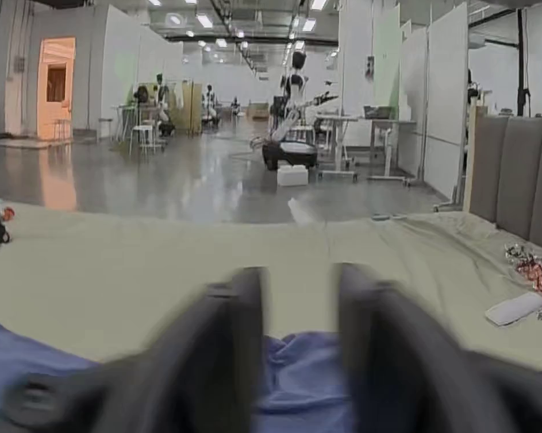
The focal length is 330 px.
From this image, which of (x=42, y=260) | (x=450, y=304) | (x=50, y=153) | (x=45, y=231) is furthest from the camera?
(x=50, y=153)

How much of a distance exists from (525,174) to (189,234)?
0.965 m

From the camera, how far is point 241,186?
11.602 ft

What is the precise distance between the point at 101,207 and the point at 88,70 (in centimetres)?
483.4

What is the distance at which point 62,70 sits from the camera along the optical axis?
19.304ft

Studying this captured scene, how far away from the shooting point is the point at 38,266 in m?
0.659

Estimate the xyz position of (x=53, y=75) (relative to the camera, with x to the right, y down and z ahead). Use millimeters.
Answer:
(-5030, -2769, 5885)

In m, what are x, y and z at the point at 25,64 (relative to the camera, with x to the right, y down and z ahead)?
(-5.700, -2.919, 5.532)

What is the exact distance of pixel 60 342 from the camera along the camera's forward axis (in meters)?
0.451

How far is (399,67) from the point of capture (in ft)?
10.835

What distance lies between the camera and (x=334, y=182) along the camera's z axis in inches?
143.81

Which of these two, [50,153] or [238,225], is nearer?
[238,225]

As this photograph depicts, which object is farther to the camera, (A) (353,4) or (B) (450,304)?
(A) (353,4)

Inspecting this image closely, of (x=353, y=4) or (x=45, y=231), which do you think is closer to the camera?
(x=45, y=231)

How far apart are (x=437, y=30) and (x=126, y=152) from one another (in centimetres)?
489.9

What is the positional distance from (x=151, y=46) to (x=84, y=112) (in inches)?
86.75

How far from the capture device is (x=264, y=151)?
13.543 feet

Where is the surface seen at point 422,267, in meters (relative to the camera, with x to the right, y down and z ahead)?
(0.346, 0.134, 0.716)

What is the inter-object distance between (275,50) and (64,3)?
5049 millimetres

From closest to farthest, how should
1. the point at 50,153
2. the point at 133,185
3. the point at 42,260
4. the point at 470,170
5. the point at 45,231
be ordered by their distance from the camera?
the point at 42,260, the point at 45,231, the point at 470,170, the point at 133,185, the point at 50,153

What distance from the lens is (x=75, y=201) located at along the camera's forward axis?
279.8 centimetres

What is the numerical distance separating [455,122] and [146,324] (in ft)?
9.120

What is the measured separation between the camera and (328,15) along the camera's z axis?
20.574 feet
